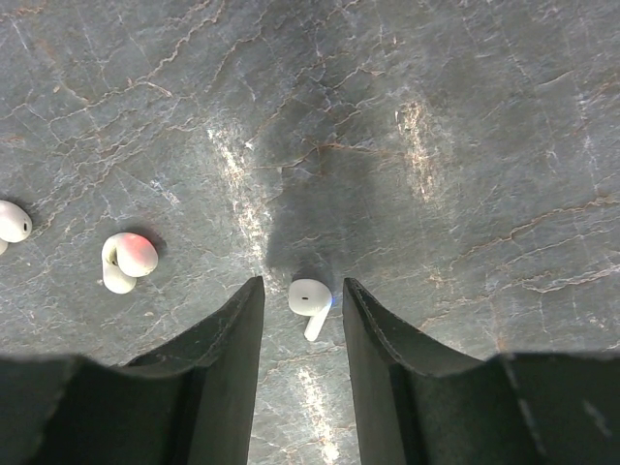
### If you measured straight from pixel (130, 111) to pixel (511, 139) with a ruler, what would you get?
About 14.3 cm apart.

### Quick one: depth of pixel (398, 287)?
Roughly 16.2 cm from the viewpoint.

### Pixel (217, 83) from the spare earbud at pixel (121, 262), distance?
I get 8.0 cm.

